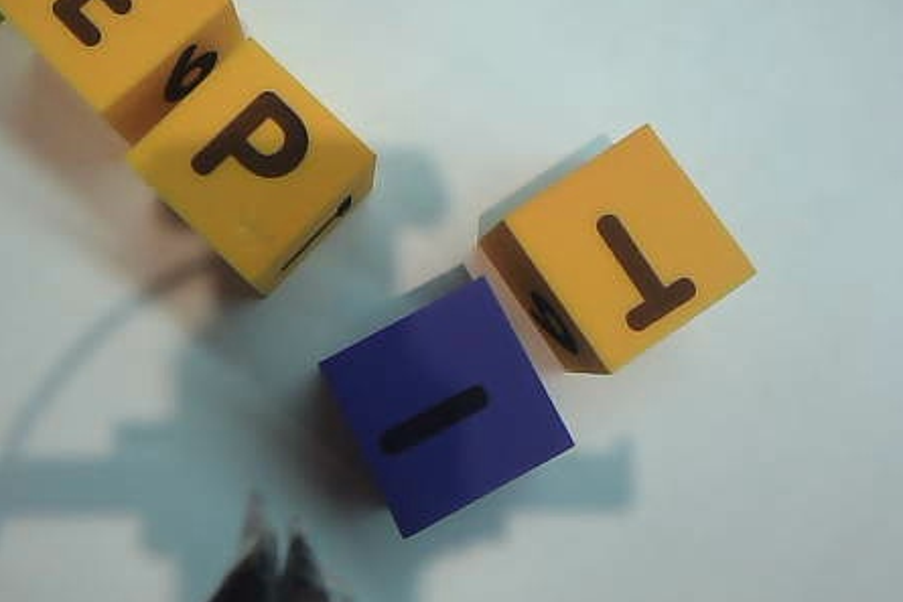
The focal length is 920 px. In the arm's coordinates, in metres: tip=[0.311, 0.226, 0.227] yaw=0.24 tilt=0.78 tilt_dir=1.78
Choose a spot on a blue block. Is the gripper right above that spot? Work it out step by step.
Blue block: pixel (441, 396)
Spot straight below the gripper: (322, 459)
Offset right in the picture ≈ 0.031 m
Offset up in the picture ≈ 0.019 m
Picture right, in the arm's axes = (cos(yaw), sin(yaw)) = (cos(0.24), sin(0.24)) = (0.971, 0.238)
Picture up, in the arm's axes = (-sin(yaw), cos(yaw)) = (-0.238, 0.971)
Move = offset right × picture right + offset up × picture up = 0.031 × (0.971, 0.238) + 0.019 × (-0.238, 0.971) = (0.026, 0.026) m
New position = tip + move = (0.311, 0.226) + (0.026, 0.026) = (0.337, 0.252) m
Length of the move = √(0.026² + 0.026²) = 0.037 m
Lined up (within 0.02 m)? 0.037 ≥ 0.02, so no
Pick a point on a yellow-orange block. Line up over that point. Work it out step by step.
Yellow-orange block: pixel (252, 161)
Spot straight below the gripper: (322, 459)
Offset right in the picture ≈ -0.021 m
Offset up in the picture ≈ 0.081 m
Picture right, in the arm's axes = (cos(yaw), sin(yaw)) = (cos(0.24), sin(0.24)) = (0.971, 0.238)
Picture up, in the arm's axes = (-sin(yaw), cos(yaw)) = (-0.238, 0.971)
Move = offset right × picture right + offset up × picture up = -0.021 × (0.971, 0.238) + 0.081 × (-0.238, 0.971) = (-0.040, 0.074) m
New position = tip + move = (0.311, 0.226) + (-0.040, 0.074) = (0.271, 0.300) m
Length of the move = √((-0.040)² + 0.074²) = 0.084 m
Already lined up (within 0.02 m)? 0.084 ≥ 0.02, so no
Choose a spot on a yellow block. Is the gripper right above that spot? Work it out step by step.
Yellow block: pixel (617, 254)
Spot straight below the gripper: (322, 459)
Offset right in the picture ≈ 0.079 m
Offset up in the picture ≈ 0.058 m
Picture right, in the arm's axes = (cos(yaw), sin(yaw)) = (cos(0.24), sin(0.24)) = (0.971, 0.238)
Picture up, in the arm's axes = (-sin(yaw), cos(yaw)) = (-0.238, 0.971)
Move = offset right × picture right + offset up × picture up = 0.079 × (0.971, 0.238) + 0.058 × (-0.238, 0.971) = (0.063, 0.075) m
New position = tip + move = (0.311, 0.226) + (0.063, 0.075) = (0.374, 0.301) m
Length of the move = √(0.063² + 0.075²) = 0.098 m
Lined up (within 0.02 m)? 0.098 ≥ 0.02, so no
